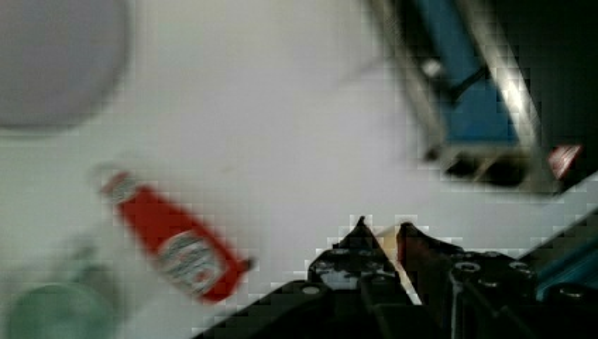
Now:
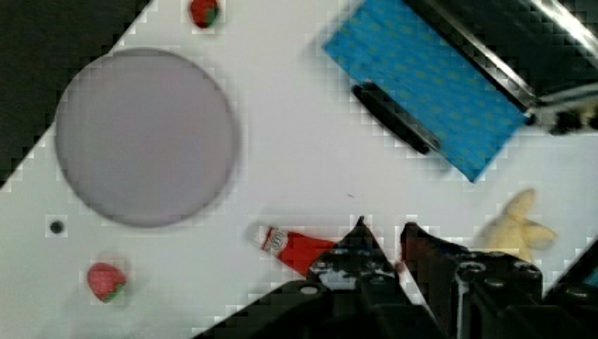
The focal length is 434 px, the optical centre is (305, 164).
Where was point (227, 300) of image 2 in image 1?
hidden
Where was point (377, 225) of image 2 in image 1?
hidden
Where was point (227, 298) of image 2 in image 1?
hidden
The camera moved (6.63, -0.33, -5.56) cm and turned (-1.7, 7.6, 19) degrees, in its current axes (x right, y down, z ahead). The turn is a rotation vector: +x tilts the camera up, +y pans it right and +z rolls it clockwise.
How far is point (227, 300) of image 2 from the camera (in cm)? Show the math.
In image 1: hidden, so can't triangulate
Depth ≈ 51.3 cm
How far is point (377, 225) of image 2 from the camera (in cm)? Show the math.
In image 1: hidden, so can't triangulate
Depth ≈ 51.4 cm
